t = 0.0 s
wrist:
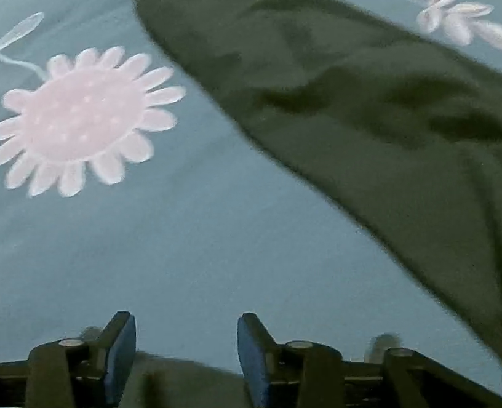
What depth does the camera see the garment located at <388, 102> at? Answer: 9.6 inches
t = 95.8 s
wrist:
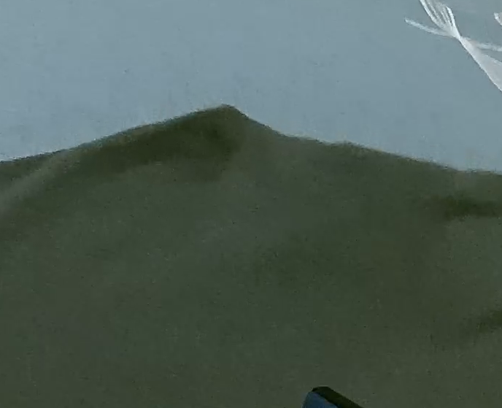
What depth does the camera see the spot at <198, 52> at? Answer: 11.9 inches
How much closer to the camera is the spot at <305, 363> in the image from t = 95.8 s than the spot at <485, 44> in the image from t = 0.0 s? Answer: 4.2 inches
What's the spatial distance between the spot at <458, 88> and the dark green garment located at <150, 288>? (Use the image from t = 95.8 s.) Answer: 9.7 inches
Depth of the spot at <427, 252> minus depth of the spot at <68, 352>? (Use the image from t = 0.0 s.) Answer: 4.1 inches
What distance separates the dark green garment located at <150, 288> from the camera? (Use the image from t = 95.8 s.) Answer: 7.7 inches
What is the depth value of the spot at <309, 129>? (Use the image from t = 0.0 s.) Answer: 9.9 inches
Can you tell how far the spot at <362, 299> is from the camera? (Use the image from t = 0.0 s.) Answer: 7.7 inches
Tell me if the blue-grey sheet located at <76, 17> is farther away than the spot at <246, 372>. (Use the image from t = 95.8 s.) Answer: yes
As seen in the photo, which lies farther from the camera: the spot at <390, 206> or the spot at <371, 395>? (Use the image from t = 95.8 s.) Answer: the spot at <390, 206>
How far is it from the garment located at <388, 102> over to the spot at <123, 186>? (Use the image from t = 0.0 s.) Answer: 6.1 inches
